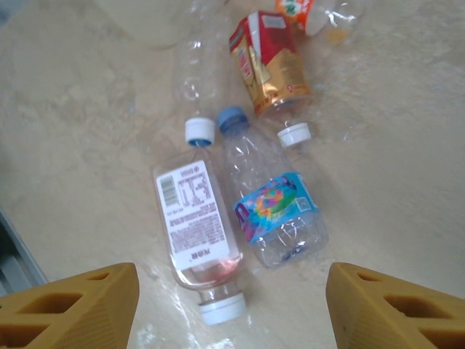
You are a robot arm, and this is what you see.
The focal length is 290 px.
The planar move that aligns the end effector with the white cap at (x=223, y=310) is 8 millimetres to the left and 137 millimetres down.
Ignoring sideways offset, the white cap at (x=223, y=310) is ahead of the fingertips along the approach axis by 91 millimetres.
